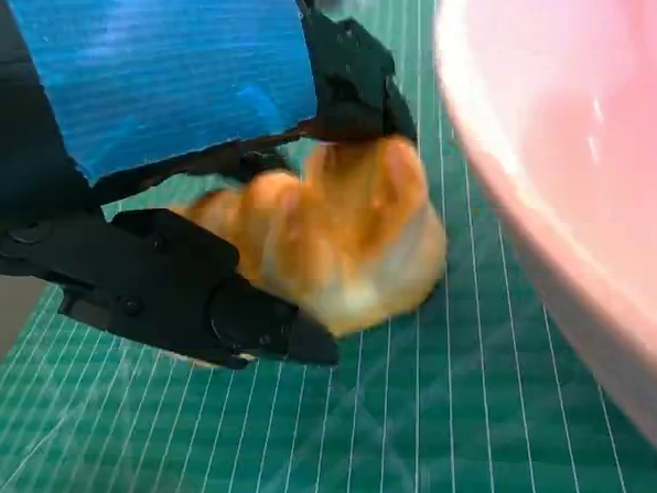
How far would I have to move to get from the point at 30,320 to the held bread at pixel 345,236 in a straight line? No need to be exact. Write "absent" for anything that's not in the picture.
about 191 mm
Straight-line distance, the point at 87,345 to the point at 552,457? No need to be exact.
about 189 mm
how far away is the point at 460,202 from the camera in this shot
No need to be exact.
about 170 mm
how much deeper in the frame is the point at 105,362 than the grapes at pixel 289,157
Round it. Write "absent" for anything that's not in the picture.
absent
